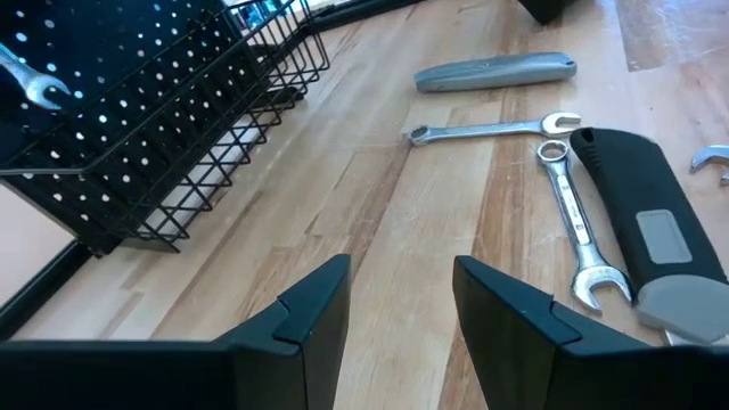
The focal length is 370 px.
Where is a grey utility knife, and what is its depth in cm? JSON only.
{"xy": [497, 72], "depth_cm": 31.8}
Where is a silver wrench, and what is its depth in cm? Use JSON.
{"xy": [37, 81], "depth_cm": 29.6}
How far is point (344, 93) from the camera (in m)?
0.45
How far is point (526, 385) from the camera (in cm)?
6.6
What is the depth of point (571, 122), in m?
0.26
